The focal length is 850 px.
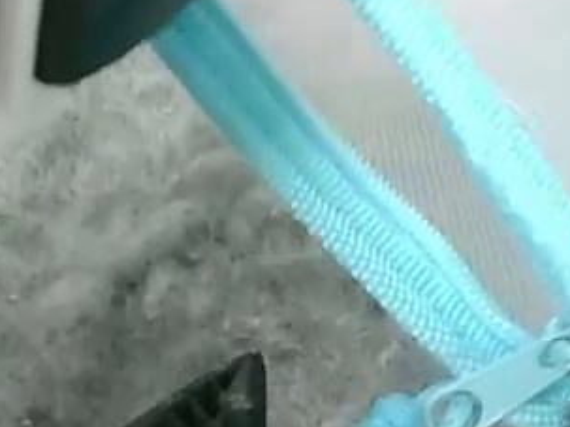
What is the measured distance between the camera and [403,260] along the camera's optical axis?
13.4 cm

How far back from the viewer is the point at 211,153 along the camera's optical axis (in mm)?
215

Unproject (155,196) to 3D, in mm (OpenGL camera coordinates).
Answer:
(-32, 4, -209)

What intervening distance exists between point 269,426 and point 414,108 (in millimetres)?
86

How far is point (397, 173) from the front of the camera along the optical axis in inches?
8.14

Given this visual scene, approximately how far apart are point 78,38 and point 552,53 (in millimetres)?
162

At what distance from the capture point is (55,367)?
0.627ft

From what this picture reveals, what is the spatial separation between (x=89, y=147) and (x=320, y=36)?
0.065 m

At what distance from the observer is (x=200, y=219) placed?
0.208 metres

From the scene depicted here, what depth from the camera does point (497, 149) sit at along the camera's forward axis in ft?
0.391

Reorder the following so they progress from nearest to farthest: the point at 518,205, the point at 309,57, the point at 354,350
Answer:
the point at 518,205, the point at 354,350, the point at 309,57

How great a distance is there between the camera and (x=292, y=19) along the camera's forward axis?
0.731 feet

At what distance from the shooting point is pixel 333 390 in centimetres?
19.4

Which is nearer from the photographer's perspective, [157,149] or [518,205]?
[518,205]

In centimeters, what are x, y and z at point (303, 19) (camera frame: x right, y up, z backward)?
(0.5, 5.0, -22.3)

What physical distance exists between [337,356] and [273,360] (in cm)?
1.5

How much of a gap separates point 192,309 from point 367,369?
0.142 feet

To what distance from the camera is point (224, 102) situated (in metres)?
0.139

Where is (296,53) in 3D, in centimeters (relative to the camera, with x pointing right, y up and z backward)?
(0.3, 4.1, -21.9)

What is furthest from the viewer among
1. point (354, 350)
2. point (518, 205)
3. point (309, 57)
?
point (309, 57)

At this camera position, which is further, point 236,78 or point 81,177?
point 81,177

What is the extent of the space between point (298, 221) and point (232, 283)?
0.023 meters
